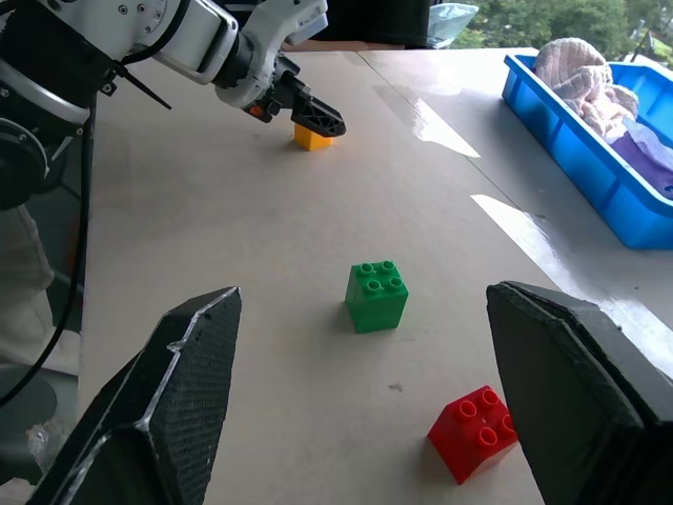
closer to camera: the spot at pixel <357, 258> or the spot at pixel <650, 137>?
spot at pixel <357, 258>
Measure the straight-line distance from the spot at pixel <582, 205> to the spot at pixel <650, 137>. I need it in cm. Leave out the unit.
9.0
Range to the spot at pixel <299, 153>? I need it in cm. Leave out the unit.
41.9
For this image, determine the depth of the spot at pixel <582, 205>. I need it in cm. Leave out the unit.
40.7
Need to know the nearer one: the spot at pixel <648, 316> or the spot at pixel <259, 170>.
spot at pixel <648, 316>
Could you estimate how far the spot at pixel <242, 489> is from the camera? I need it in cm. Leave out the unit.
20.0
The spot at pixel <242, 489> and the spot at pixel <259, 170>: distance? I need it in cm. Leave out the unit.
27.3
Quick check: how far is the spot at pixel <357, 258> from the spot at pixel <299, 153>? I need it in cm. Leave out the unit.
15.4
